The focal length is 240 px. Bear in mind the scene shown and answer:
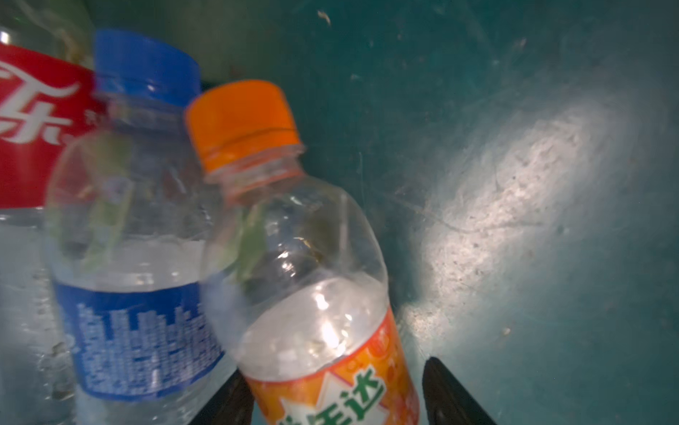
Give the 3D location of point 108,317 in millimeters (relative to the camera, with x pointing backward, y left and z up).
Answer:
(-73, 73, -31)

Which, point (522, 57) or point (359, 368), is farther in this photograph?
point (522, 57)

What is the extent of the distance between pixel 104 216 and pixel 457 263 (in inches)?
5.19

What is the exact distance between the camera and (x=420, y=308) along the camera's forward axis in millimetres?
114

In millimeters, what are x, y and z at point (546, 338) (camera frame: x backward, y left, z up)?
(-109, -94, -54)

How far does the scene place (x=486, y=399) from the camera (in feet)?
0.391

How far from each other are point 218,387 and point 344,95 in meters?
0.133

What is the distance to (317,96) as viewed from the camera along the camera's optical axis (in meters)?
0.102

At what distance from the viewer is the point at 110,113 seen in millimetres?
78

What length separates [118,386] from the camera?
0.078 metres

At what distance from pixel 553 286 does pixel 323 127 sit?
11.7 cm

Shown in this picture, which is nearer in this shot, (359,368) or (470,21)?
(359,368)

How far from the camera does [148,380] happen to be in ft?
0.259

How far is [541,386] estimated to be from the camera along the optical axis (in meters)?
0.114

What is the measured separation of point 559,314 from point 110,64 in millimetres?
187

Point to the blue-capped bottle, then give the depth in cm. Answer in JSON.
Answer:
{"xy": [130, 258], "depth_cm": 7.4}

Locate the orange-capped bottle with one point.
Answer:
[299,265]

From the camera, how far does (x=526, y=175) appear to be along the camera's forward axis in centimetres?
9.7
